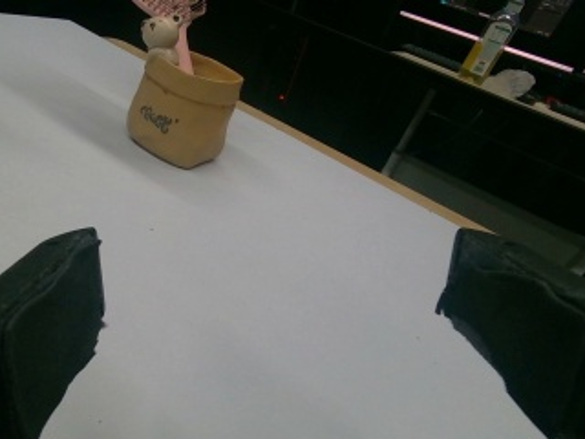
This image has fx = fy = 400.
> In the real world, how wide is the pot near <183, 116>? A rough figure will do.
In reality, the pot near <183, 116> is 7 cm wide.
> From this vantage point, how far off is the pot near <183, 116>? A rough figure will do.
In this image, the depth of the pot near <183, 116> is roughly 31 cm.
